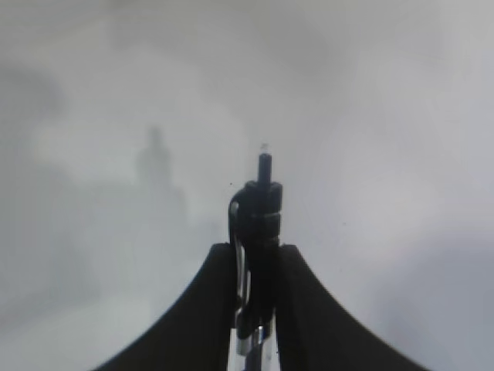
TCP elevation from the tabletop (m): 0.08
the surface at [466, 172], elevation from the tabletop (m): 0.00
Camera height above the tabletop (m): 0.20
